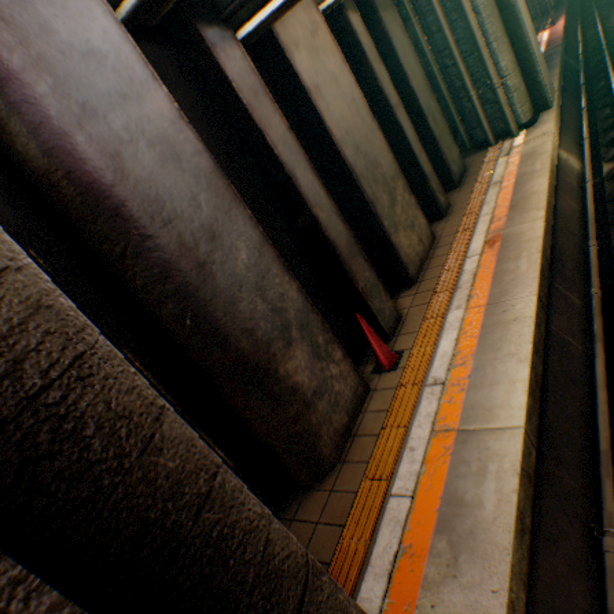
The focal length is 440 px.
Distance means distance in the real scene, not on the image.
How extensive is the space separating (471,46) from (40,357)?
11.3 meters

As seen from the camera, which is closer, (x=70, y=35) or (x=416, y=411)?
(x=70, y=35)

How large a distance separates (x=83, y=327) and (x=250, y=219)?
2.97 m

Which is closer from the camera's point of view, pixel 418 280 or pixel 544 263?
pixel 544 263

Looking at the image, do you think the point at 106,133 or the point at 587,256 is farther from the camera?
the point at 587,256

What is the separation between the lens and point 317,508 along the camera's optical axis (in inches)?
174

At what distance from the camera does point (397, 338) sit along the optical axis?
607 cm

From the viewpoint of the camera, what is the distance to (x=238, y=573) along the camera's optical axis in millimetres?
1956

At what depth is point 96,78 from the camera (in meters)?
3.60

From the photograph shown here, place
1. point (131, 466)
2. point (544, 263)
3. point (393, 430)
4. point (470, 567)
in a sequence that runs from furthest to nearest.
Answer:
point (544, 263)
point (393, 430)
point (470, 567)
point (131, 466)

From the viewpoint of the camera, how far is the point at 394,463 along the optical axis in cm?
430

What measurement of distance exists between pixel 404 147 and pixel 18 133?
21.2ft

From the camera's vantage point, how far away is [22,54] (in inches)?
127

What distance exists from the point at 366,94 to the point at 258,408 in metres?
6.16

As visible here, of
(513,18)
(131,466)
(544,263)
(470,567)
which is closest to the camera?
(131,466)

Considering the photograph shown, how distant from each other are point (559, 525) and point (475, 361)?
5.64 feet

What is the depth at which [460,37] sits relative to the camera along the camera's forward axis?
32.0ft

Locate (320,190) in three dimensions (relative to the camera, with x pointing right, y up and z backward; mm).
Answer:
(195, 1492, -5591)

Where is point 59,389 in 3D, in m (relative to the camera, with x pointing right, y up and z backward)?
(-0.86, -0.29, -1.60)

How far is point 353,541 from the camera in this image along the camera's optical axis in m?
3.87

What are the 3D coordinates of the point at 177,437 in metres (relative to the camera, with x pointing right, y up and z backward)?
(-0.55, -0.56, -1.94)

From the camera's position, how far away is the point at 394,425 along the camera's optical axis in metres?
4.73

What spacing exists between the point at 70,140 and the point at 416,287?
510 centimetres
